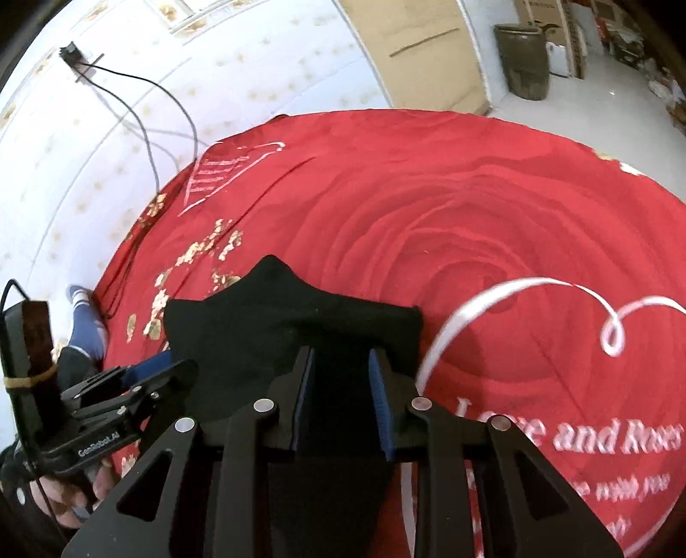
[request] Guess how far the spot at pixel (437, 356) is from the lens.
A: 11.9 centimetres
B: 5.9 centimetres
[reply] A
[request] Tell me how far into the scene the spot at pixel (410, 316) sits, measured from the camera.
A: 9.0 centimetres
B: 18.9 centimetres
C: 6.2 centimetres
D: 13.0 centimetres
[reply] D
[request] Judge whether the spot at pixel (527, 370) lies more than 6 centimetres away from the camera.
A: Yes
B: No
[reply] A
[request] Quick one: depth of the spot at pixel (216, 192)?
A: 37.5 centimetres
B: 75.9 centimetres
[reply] A
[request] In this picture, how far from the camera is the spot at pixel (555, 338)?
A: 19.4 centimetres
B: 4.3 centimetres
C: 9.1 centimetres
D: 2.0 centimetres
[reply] C
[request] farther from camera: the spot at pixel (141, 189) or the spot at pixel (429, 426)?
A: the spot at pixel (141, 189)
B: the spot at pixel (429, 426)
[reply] A
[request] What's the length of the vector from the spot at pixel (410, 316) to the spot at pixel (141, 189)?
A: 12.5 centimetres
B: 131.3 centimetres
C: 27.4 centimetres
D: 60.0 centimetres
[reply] D
